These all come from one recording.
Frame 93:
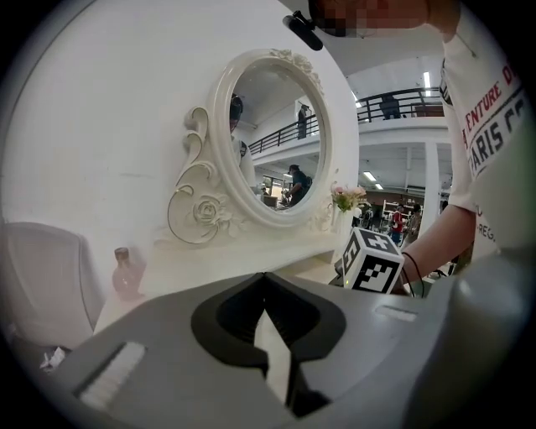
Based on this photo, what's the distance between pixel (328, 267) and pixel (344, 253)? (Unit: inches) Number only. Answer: 11.7
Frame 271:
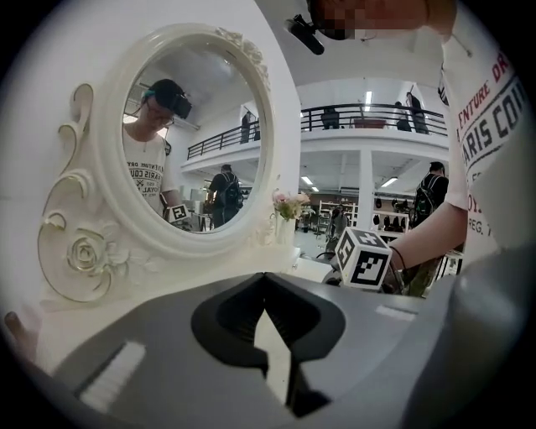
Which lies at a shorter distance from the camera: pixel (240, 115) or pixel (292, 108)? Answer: pixel (240, 115)
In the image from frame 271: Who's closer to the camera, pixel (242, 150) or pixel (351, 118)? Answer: pixel (242, 150)
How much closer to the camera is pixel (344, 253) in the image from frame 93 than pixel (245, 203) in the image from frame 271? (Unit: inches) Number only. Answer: 10.1
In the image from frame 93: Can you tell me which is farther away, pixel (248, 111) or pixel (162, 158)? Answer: pixel (248, 111)
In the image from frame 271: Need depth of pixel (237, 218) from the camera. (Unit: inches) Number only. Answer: 15.8
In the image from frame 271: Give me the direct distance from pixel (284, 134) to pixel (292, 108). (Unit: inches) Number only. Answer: 13.3
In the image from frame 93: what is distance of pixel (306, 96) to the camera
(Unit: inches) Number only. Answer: 16.9
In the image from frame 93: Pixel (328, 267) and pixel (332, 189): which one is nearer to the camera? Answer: pixel (328, 267)
